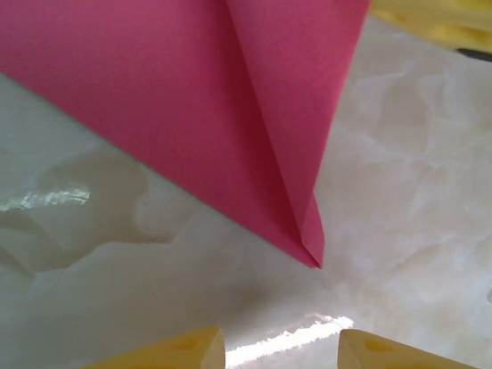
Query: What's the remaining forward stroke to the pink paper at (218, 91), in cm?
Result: Looks like 3.5 centimeters.
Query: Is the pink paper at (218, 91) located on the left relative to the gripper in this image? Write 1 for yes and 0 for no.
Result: 1
